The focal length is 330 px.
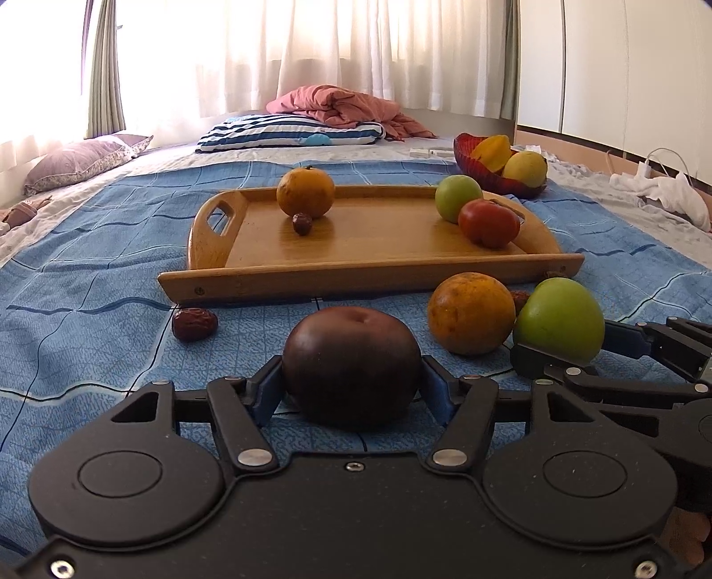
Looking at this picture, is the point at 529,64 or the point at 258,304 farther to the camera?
the point at 529,64

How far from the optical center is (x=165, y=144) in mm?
1447

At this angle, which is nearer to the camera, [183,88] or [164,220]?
[164,220]

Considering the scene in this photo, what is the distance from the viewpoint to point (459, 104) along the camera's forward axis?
1656mm

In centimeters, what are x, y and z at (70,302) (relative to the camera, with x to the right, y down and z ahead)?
(-25.9, 2.0, 22.1)

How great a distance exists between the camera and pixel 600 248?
35.7 cm

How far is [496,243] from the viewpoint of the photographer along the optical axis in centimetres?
31.0

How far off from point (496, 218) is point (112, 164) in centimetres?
141.3

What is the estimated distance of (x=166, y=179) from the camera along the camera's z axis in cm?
57.0

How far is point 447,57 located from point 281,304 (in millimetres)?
1884

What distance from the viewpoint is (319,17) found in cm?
129.0

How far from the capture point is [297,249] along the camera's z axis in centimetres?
30.2

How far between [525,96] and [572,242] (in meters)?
1.61

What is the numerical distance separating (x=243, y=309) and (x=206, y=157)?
0.95 metres

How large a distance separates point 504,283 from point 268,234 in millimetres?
232

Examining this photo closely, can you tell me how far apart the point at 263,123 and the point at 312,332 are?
3.942ft

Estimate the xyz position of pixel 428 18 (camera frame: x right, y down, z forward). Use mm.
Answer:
(410, -1444, 1372)

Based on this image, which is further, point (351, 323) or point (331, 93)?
point (331, 93)

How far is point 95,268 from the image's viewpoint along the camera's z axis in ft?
0.89

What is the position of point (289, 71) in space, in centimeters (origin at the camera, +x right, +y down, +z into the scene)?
(-32.8, -105.7, 142.1)

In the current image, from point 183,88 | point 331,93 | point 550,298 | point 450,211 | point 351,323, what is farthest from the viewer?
point 183,88

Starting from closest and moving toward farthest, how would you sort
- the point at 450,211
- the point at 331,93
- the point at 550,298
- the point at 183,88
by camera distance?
the point at 550,298, the point at 450,211, the point at 331,93, the point at 183,88

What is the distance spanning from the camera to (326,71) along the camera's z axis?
1.47m
